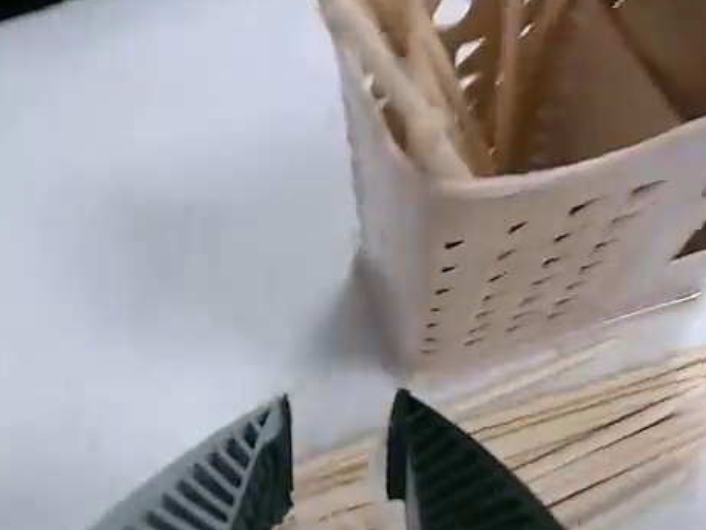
The spot at pixel (506, 244) and the spot at pixel (680, 506): which is further from the camera?

The spot at pixel (680, 506)

The spot at pixel (543, 432) and the spot at pixel (225, 467): which is further from the camera?

The spot at pixel (543, 432)

The spot at pixel (142, 367) and the spot at pixel (540, 14): which is further from the camera?

The spot at pixel (142, 367)

